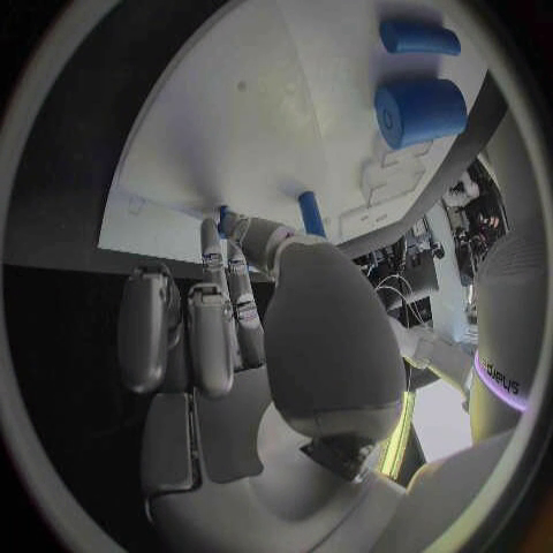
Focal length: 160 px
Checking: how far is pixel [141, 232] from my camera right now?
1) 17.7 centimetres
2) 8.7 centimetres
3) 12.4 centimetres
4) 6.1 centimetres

3

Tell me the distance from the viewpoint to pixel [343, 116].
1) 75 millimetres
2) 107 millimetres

1

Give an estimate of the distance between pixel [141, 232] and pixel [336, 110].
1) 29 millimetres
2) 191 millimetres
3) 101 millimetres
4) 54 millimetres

2

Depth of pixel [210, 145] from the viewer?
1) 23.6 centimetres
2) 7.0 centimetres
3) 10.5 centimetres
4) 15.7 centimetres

2

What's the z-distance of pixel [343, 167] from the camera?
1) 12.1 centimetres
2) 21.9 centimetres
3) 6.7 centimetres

1

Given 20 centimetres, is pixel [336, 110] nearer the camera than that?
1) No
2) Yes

2

